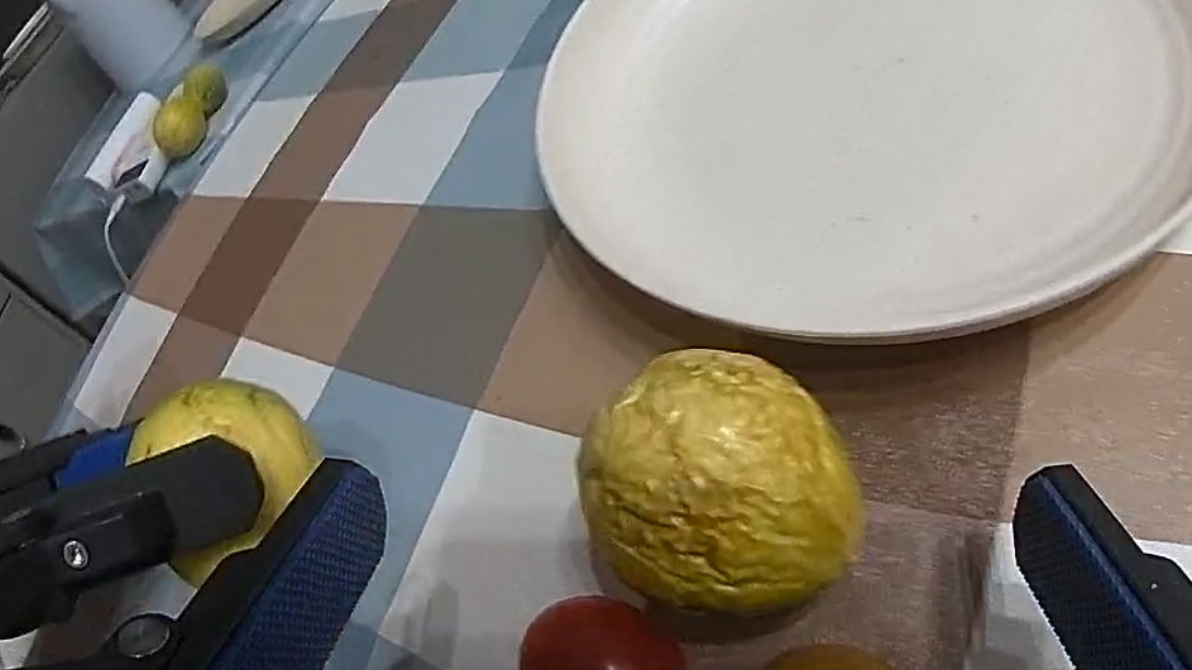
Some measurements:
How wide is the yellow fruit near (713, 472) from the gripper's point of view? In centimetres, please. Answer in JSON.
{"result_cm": 4.3}
